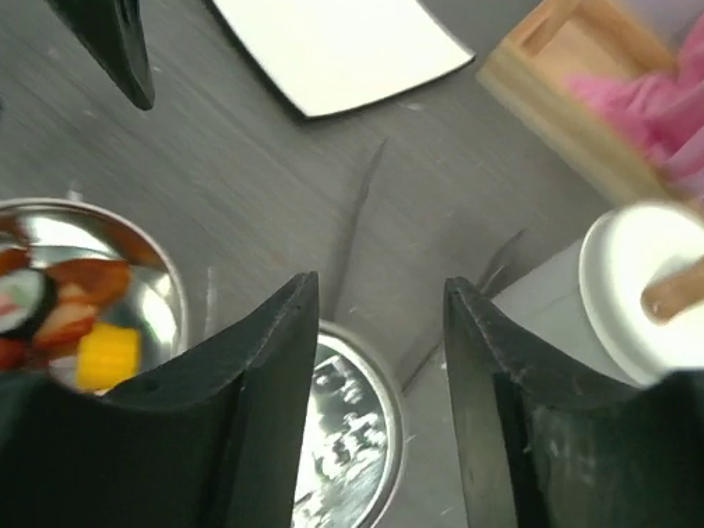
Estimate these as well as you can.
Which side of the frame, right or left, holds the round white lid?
Right.
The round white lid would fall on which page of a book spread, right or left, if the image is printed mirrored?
Left.
